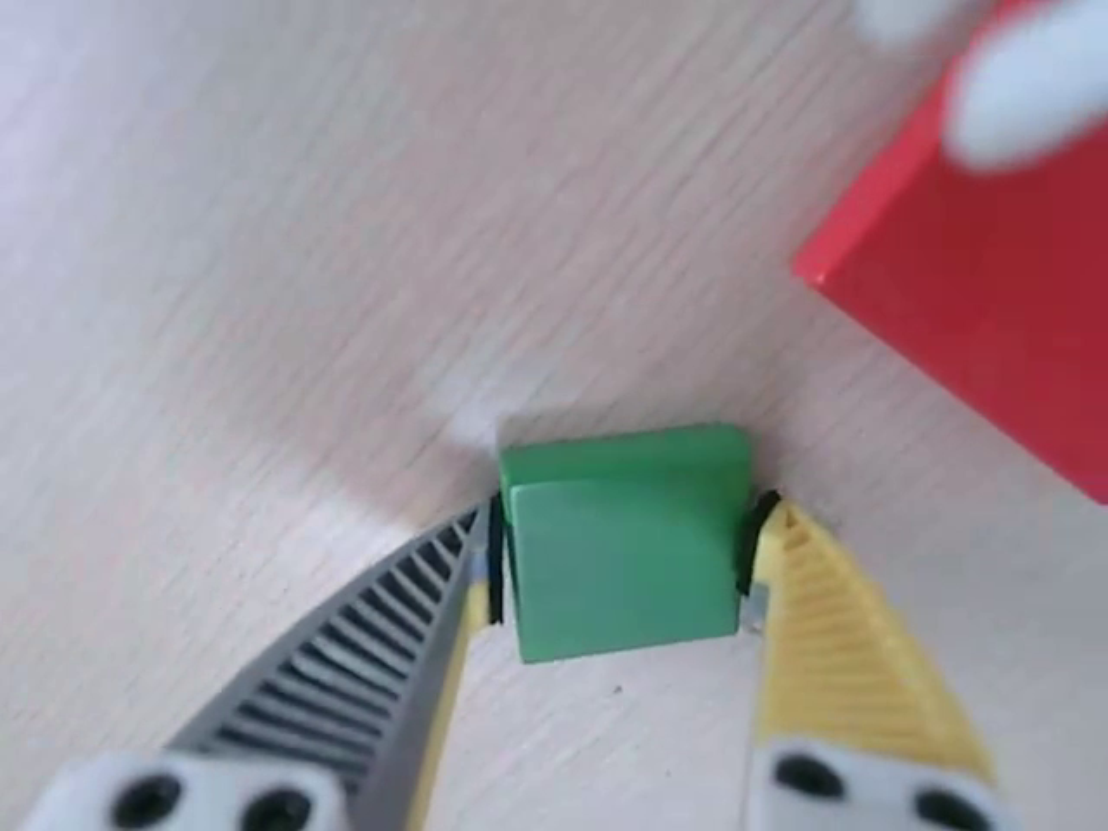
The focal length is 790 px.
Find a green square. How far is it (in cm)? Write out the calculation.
Position in the image: (629, 547)
Opposite edges: (508, 556), (742, 529)
Span in pixels = sqrt((742 - 508)**2 + (556 - 529)**2) = 236 px
Real span ~ 3.9 cm
Depth = focal length * real span / span in pixels = 790 * 3.9 / 236 = 13.1 cm
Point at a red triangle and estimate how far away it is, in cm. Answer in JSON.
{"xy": [989, 312], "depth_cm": 11.1}
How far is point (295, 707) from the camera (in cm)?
8.3
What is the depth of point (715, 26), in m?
0.108
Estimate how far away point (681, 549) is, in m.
0.131
